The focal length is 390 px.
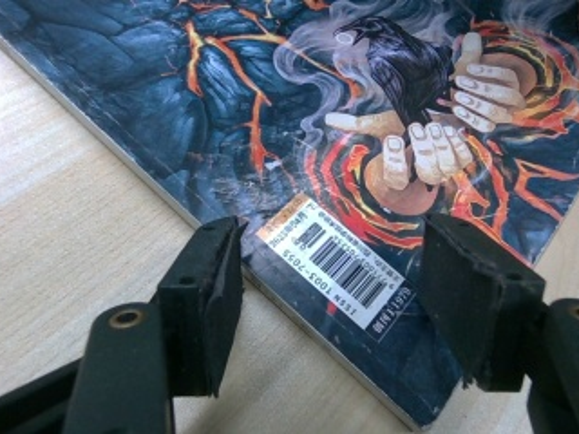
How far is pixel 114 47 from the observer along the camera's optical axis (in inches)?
5.38

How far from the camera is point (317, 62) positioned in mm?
143

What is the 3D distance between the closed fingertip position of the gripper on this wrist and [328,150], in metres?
0.028

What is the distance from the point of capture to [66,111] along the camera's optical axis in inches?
5.41

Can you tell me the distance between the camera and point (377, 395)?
9.9 cm

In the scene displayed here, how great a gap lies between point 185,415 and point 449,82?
0.469 feet

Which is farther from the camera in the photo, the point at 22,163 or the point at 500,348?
the point at 22,163

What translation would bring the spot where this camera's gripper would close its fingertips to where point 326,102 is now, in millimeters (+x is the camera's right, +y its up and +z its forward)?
(-1, 46, 18)

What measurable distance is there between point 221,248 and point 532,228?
9.1cm

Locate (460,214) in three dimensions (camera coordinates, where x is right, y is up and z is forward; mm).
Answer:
(49, 1, 112)

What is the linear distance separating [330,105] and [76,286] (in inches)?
3.68

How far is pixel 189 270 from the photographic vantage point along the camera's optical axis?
0.071 meters

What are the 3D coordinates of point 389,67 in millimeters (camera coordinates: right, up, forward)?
(38, 56, 147)

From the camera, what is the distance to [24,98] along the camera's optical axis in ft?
0.454

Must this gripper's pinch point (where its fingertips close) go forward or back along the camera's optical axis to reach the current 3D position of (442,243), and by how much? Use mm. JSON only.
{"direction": "back", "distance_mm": 27}

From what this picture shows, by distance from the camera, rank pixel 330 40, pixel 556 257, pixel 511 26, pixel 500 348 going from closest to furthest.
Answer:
pixel 500 348 < pixel 556 257 < pixel 330 40 < pixel 511 26

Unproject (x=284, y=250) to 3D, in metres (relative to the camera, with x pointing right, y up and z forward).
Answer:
(-0.001, -0.008, 0.099)

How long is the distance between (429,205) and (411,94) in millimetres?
50

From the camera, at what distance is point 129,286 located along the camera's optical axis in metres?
0.109

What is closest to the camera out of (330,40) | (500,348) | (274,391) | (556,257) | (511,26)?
(500,348)

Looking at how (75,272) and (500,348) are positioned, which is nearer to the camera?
(500,348)

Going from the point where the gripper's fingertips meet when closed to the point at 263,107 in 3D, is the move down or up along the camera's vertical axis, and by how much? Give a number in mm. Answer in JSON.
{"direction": "up", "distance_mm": 43}

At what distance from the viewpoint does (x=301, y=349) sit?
0.341ft

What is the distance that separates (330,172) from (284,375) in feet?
0.186

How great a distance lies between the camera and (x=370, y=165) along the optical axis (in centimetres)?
11.8

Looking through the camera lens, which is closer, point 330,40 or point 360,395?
point 360,395

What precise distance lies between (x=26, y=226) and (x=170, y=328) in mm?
76
